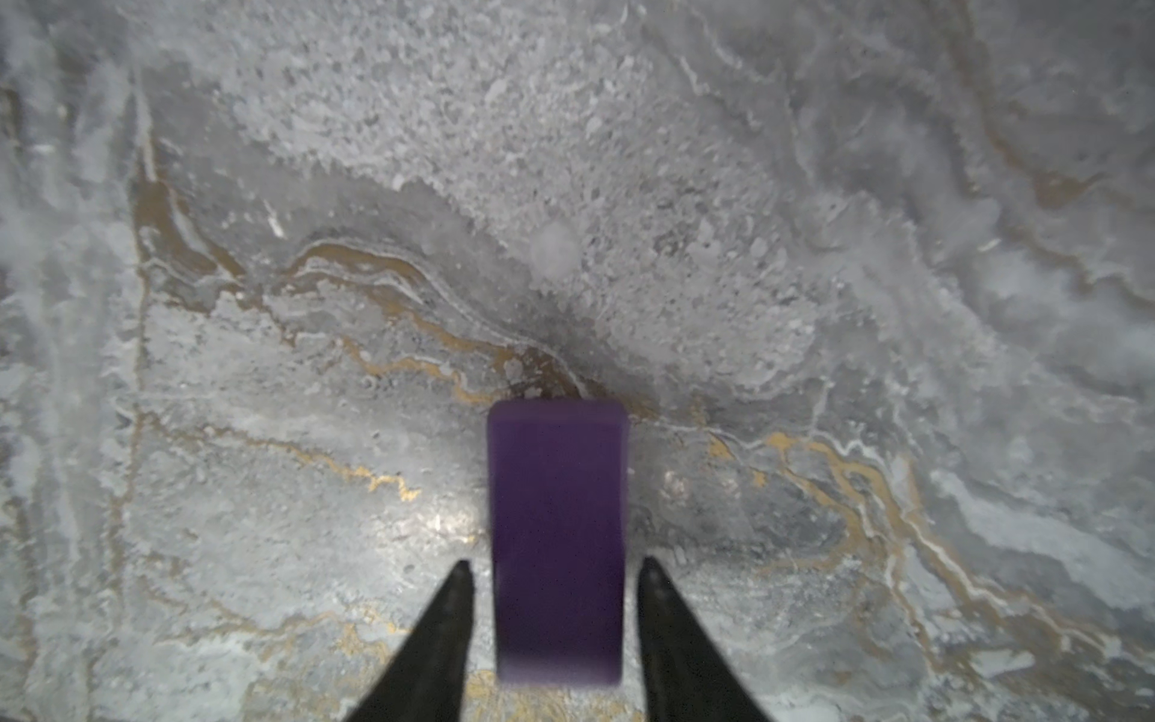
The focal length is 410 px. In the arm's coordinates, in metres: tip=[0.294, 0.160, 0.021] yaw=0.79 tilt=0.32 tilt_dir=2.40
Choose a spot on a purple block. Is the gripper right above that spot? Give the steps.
Purple block: pixel (557, 501)
Where the gripper would land: (563, 584)
Gap right in the picture ≈ -0.001 m
Gap up in the picture ≈ 0.024 m
Picture right, in the arm's axes = (cos(yaw), sin(yaw)) = (cos(0.79), sin(0.79)) = (0.704, 0.710)
Picture up, in the arm's axes = (-sin(yaw), cos(yaw)) = (-0.710, 0.704)
Move = gap right × picture right + gap up × picture up = -0.001 × (0.704, 0.710) + 0.024 × (-0.710, 0.704) = (-0.018, 0.016) m
Goal = tip + move = (0.294, 0.160) + (-0.018, 0.016) = (0.276, 0.176) m
Distance to move = √((-0.018)² + 0.016²) = 0.024 m
Lined up (within 0.02 m)? 0.024 ≥ 0.02, so no
